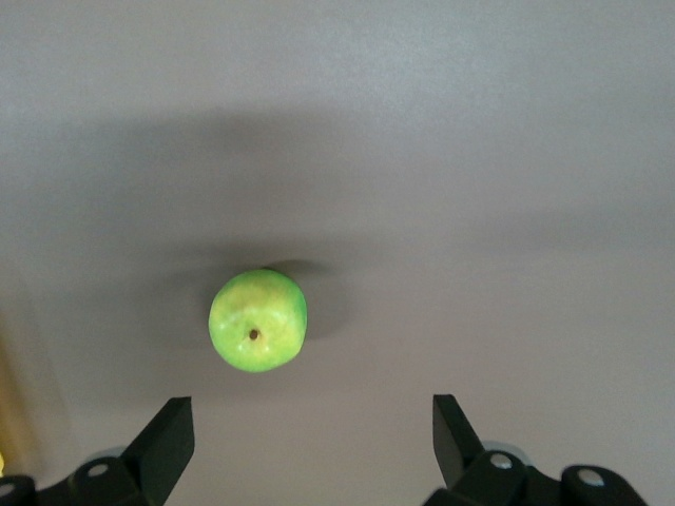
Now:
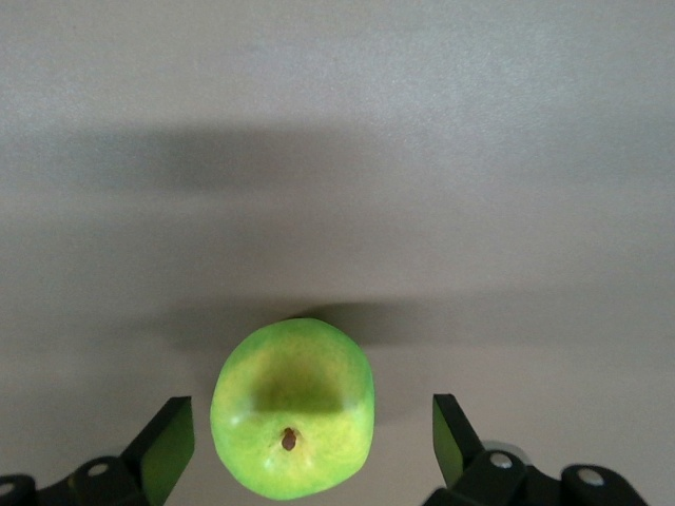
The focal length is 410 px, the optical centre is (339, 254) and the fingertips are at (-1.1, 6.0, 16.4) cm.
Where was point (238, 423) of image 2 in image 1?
[224, 327]
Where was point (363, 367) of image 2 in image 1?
[296, 294]
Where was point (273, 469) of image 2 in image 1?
[245, 351]
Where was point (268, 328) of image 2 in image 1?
[240, 274]
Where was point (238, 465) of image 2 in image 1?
[225, 350]
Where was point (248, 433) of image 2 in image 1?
[230, 332]
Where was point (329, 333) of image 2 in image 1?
[275, 276]
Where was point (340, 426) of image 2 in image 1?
[280, 324]
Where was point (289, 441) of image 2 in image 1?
[253, 335]
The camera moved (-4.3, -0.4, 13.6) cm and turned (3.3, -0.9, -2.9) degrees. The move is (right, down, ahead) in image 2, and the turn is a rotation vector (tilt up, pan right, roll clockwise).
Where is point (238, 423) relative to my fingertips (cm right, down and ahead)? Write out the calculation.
Same point in image 1: (224, 327)
Lens distortion: small
Corrected for the turn = (224, 327) rotated by (-3.3, 0.9, 2.9) degrees = (225, 345)
Disparity in y = 345 - 423 = -78 px
Pixels from centre = 345 - 254 = 91 px
Depth = (focal length * move down - pixels from centre * move ahead) / disparity = (410 * (-0.4) - 91 * 13.6) / (-78) = (-164 - 1237.6) / (-78) = -1401.6 / (-78) = 18.0 cm
Right of the camera = (x - centre x) * depth / focal length = (238 - 339) * 18.0 / 410 = -4.4 cm
Down from the camera = (y - centre y) * depth / focal length = (423 - 254) * 18.0 / 410 = 7.4 cm
Offset = (right, down, depth) - fingertips = (-4.4, 7.4, 18.0) - (-1.1, 6.0, 16.4) = (-3.3, 1.4, 1.6) cm
Between the fingers? maybe
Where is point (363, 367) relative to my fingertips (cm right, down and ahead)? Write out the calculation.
Same point in image 1: (296, 294)
Lens distortion: small
Corrected for the turn = (296, 294) rotated by (-3.3, 0.9, 2.9) degrees = (300, 316)
Disparity in x = 300 - 363 = -63 px
Pixels from centre = 300 - 339 = -39 px
Depth = (focal length * move right - pixels from centre * move ahead) / disparity = (410 * (-4.3) - (-39) * 13.6) / (-63) = (-1763 - (-530.4)) / (-63) = -1232.6 / (-63) = 19.6 cm
Right of the camera = (x - centre x) * depth / focal length = (363 - 339) * 19.6 / 410 = 1.1 cm
Down from the camera = (y - centre y) * depth / focal length = (367 - 254) * 19.6 / 410 = 5.4 cm
Offset = (right, down, depth) - fingertips = (1.1, 5.4, 19.6) - (-1.1, 6.0, 16.4) = (2.2, -0.6, 3.2) cm
Between the fingers? no
